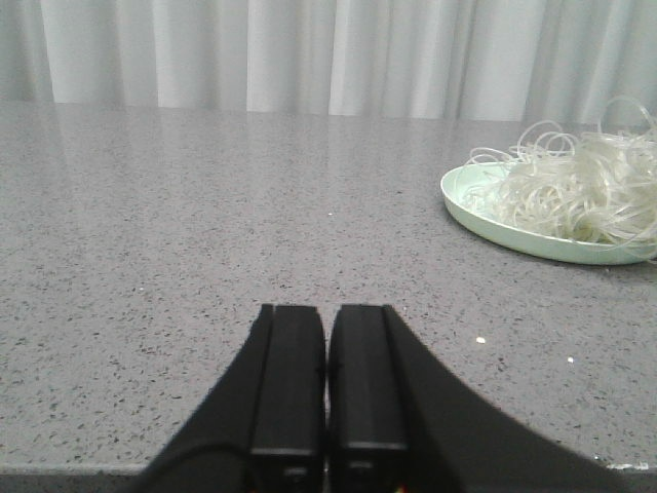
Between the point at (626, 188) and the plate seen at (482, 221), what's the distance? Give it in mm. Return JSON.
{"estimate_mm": 91}
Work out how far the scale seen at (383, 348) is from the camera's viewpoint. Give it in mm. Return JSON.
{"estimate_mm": null}
